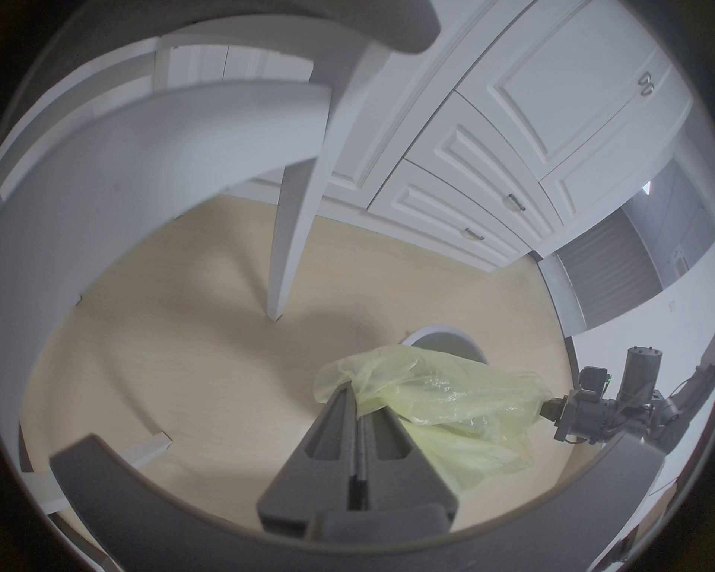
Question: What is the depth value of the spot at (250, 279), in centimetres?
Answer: 39.1 cm

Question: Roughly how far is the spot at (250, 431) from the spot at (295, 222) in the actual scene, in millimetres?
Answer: 361 mm

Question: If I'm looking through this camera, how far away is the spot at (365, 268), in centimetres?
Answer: 54.8 cm

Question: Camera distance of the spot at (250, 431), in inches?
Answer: 10.5 in

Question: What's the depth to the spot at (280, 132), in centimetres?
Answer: 6.5 cm

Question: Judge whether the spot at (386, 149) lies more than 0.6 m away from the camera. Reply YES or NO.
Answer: NO

